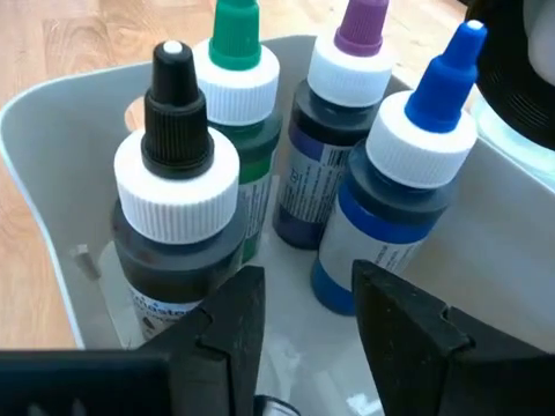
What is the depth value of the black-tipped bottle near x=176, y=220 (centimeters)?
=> 8.2 centimetres
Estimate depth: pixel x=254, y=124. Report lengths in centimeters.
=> 11.5 centimetres
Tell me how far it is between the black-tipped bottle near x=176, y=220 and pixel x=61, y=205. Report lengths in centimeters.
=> 7.4 centimetres
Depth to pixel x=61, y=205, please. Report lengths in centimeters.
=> 13.2 centimetres
